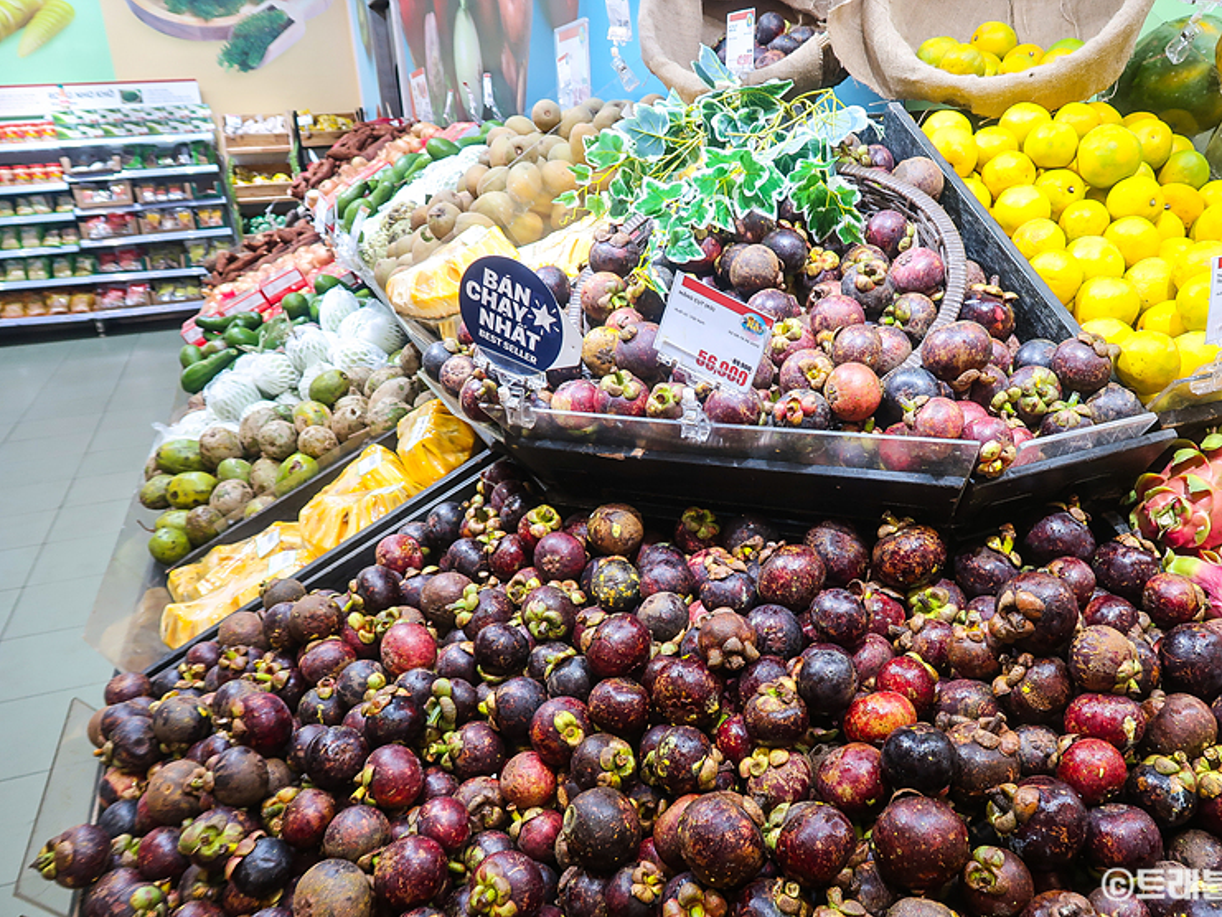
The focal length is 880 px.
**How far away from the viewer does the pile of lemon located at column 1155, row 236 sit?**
1.042 m

